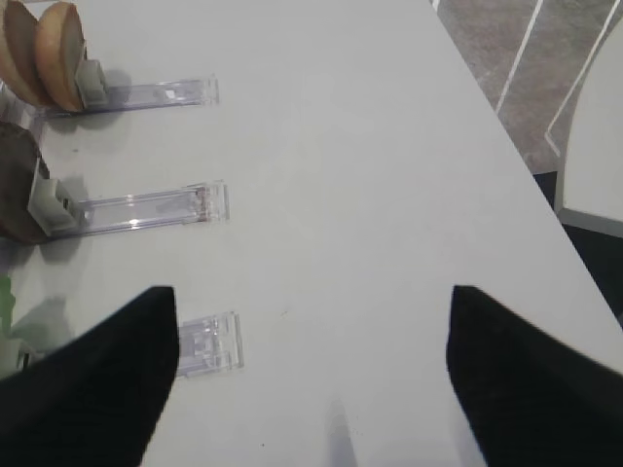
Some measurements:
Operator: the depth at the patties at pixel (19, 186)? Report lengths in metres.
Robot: Close to 0.342m.
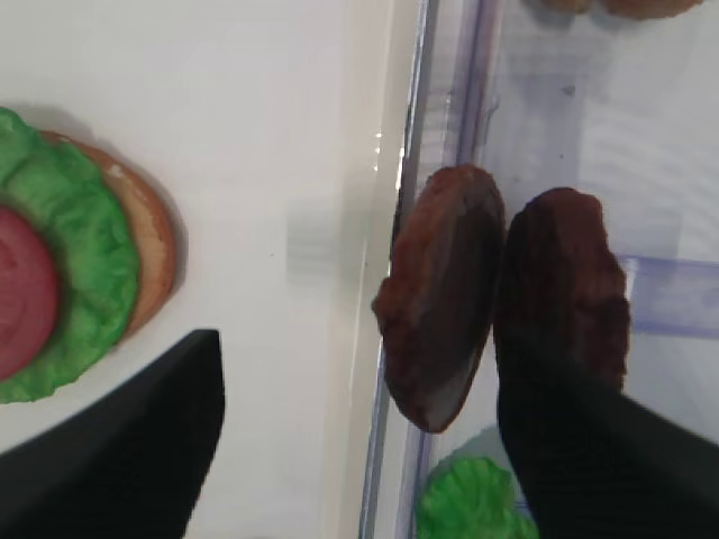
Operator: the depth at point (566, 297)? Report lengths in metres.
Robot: Close to 0.153m.
